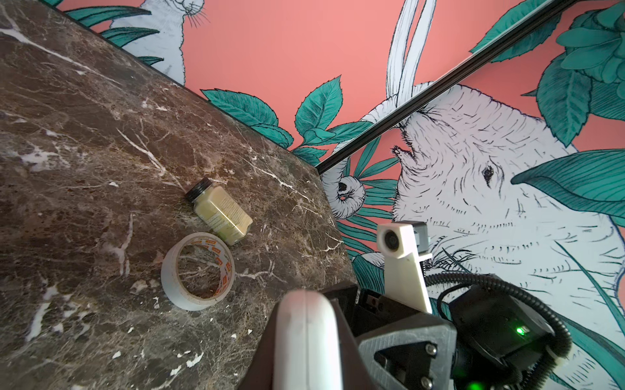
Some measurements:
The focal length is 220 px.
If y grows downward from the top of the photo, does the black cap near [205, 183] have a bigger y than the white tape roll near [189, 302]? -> no
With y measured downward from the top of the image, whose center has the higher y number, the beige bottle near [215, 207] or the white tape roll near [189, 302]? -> the white tape roll
